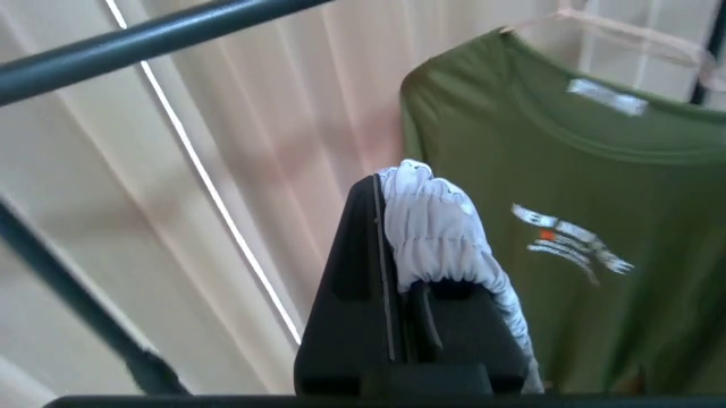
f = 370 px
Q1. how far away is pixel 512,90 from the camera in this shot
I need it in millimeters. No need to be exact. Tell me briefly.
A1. 383 mm.

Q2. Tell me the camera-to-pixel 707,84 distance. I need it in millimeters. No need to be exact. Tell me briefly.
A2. About 424 mm.

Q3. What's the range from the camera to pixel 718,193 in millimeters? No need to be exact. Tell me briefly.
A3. 300 mm.

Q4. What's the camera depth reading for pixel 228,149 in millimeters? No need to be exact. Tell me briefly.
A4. It's roughly 551 mm from the lens.

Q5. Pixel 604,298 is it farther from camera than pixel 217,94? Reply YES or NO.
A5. NO

